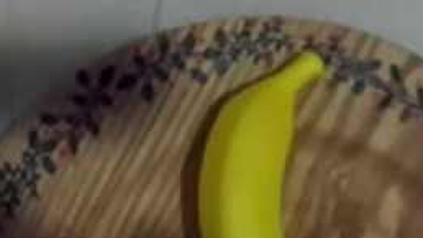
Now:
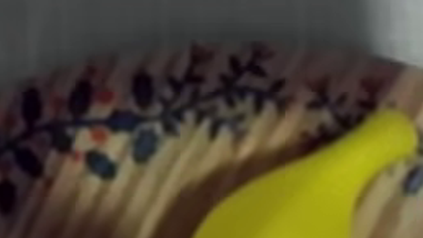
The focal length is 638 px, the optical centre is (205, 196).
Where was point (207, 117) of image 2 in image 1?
[253, 52]
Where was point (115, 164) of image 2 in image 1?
[207, 76]
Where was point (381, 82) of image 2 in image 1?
[339, 37]
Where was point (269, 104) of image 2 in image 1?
[284, 46]
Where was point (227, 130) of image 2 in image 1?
[263, 59]
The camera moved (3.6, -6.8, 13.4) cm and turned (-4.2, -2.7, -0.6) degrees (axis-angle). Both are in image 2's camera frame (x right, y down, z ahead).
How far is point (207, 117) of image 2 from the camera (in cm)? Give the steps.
Match in image 1: (253, 52)
Lens distortion: small
Without the rotation = (253, 52) rotated by (4.2, 2.7, 0.6) degrees = (286, 2)
Disparity in y = 2 - 117 = -115 px
Pixels from centre = 2 - 196 = -194 px
Depth = (focal length * move down - pixels from centre * move ahead) / disparity = (638 * (-6.8) - (-194) * 13.4) / (-115) = (-4338.4 - (-2599.6)) / (-115) = -1738.8 / (-115) = 15.1 cm
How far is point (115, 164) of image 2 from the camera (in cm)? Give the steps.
Match in image 1: (207, 76)
Lens distortion: small
Without the rotation = (207, 76) rotated by (4.2, 2.7, 0.6) degrees = (239, 27)
Disparity in y = 27 - 164 = -137 px
Pixels from centre = 27 - 196 = -169 px
Depth = (focal length * move down - pixels from centre * move ahead) / disparity = (638 * (-6.8) - (-169) * 13.4) / (-137) = (-4338.4 - (-2264.6)) / (-137) = -2073.8 / (-137) = 15.1 cm
